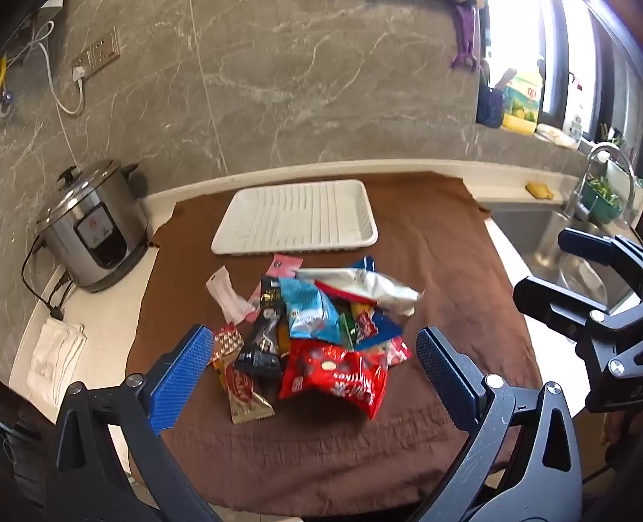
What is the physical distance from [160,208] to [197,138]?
0.224 metres

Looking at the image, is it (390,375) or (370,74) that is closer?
(390,375)

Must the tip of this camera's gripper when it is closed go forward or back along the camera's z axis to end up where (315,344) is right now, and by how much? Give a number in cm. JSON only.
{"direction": "forward", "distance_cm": 14.0}

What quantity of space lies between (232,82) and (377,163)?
14.39 inches

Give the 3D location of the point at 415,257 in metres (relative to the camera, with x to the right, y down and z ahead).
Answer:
(0.168, 0.000, 0.389)

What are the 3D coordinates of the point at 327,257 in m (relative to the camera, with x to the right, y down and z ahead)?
(0.022, -0.001, 0.408)

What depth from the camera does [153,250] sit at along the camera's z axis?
474 mm

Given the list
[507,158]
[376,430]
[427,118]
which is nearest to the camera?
[376,430]

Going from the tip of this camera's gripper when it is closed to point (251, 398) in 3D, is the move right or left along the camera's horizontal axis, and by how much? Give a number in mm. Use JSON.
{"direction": "left", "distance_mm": 70}

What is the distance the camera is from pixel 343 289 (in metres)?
0.316

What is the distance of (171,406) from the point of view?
0.214 ft

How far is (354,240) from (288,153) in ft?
0.834

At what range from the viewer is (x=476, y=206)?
0.460 metres

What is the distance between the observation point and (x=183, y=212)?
52.3cm

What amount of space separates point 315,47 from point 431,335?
50.8 centimetres

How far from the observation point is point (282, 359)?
26.7 centimetres

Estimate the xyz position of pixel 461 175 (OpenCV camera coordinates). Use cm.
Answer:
(38.3, -21.6, 54.3)

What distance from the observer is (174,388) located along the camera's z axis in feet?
0.229

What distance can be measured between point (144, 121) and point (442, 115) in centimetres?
68.8

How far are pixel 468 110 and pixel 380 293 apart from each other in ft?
1.683

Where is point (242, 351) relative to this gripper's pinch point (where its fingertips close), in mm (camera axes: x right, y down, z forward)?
(-82, 72, 131)

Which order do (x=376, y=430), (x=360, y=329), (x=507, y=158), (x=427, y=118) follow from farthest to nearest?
1. (x=507, y=158)
2. (x=427, y=118)
3. (x=360, y=329)
4. (x=376, y=430)

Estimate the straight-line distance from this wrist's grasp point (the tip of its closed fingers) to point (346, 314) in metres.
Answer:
0.195

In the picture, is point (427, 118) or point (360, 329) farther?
point (427, 118)

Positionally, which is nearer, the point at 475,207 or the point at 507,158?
the point at 475,207

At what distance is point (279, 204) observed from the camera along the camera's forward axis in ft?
1.733

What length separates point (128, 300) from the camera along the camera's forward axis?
380 mm
